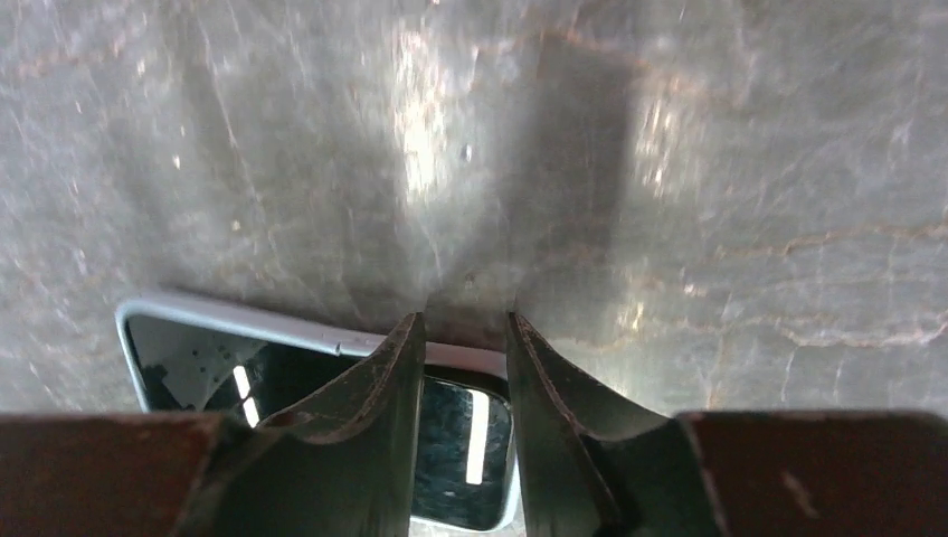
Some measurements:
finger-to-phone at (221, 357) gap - 9.5 cm
